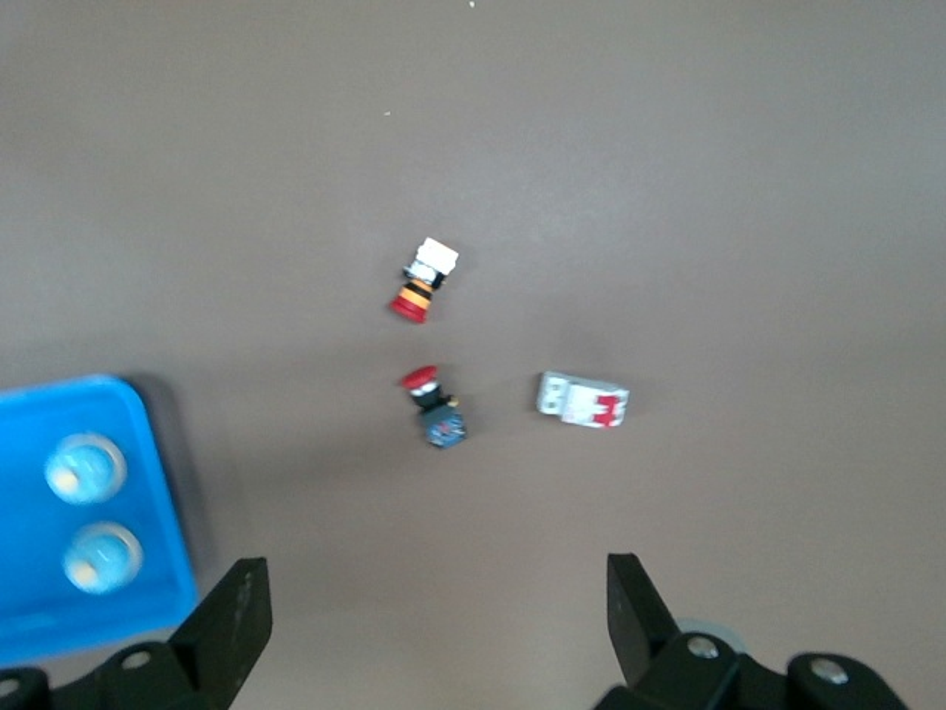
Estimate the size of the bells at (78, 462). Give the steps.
Real size ≈ 6.7 cm
Opposite edges: (60, 444), (111, 495)
Size in the image = √((111 − 60)² + (495 − 444)²) = 72 px
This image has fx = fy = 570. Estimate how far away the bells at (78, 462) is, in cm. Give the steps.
Depth = focal length × real size / size in the image = 570 × 6.7 / 72 = 53.0 cm
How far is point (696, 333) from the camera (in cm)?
58.8
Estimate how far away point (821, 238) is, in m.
0.58
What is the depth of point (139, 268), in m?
0.55
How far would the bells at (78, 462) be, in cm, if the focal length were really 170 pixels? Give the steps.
Depth = focal length × real size / size in the image = 170 × 6.7 / 72 = 15.8 cm
